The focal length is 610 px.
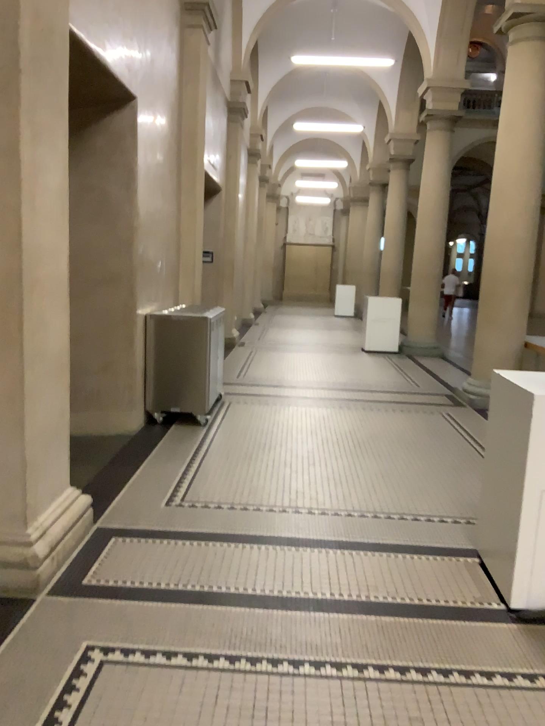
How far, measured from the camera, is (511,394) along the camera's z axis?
9.30 feet

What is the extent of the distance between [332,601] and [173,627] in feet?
2.34

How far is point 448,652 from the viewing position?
7.84 feet

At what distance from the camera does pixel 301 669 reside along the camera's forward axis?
2.26m

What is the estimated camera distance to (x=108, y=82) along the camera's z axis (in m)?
4.27

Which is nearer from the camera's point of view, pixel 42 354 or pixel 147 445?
pixel 42 354

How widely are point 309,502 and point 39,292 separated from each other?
2095 millimetres

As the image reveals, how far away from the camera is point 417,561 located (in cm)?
311

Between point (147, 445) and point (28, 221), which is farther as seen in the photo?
point (147, 445)

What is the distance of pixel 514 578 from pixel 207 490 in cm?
199

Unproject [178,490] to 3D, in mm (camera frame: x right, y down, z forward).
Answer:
(-617, 845, 3965)

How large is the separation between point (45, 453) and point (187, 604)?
96 cm

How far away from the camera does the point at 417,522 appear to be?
361cm

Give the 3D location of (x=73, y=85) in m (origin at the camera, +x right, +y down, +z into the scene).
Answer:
(-1.35, -1.86, 4.11)

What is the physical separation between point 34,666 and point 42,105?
227cm

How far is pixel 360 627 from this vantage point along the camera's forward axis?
2.53 m

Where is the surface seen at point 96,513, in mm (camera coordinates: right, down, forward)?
(-1036, 892, 3562)

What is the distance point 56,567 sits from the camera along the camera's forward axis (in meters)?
2.84

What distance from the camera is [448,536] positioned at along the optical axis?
11.2ft

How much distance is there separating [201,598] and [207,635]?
0.28 metres
